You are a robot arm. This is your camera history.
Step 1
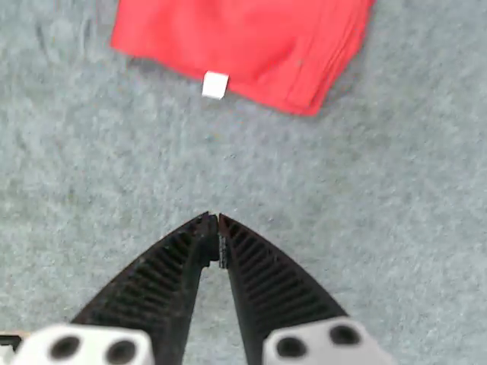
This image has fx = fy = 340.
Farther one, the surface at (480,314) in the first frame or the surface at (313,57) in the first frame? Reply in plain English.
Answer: The more distant is the surface at (480,314) in the first frame.
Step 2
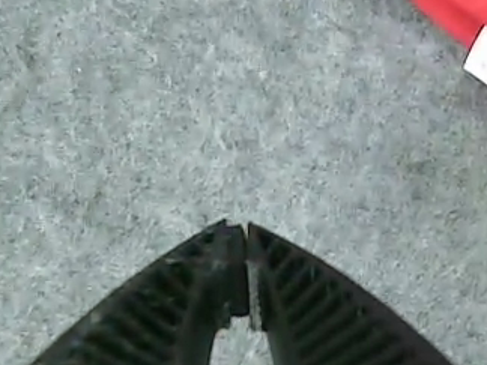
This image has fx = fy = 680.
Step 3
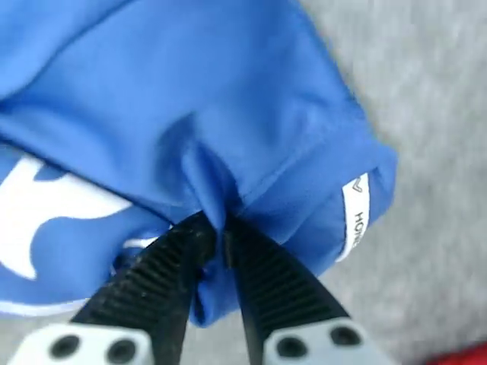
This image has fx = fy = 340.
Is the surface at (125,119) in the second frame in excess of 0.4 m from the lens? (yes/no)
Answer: No.
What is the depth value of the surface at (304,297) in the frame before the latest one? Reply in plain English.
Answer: About 0.113 m from the camera.
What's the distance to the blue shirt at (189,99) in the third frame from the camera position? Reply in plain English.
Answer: I'd say 0.109 m.
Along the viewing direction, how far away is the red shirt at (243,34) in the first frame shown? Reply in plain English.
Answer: 0.226 m or so.
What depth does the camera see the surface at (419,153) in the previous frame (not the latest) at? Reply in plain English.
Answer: It's roughly 0.229 m from the lens.
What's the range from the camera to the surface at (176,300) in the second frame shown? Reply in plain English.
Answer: It's 0.111 m away.
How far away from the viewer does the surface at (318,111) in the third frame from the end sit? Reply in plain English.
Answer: Depth: 0.275 m.
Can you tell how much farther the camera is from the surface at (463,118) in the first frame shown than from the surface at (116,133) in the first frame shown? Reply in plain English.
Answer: About 0.051 m.
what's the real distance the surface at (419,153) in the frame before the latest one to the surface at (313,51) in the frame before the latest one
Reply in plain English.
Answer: Around 0.051 m, point to point.
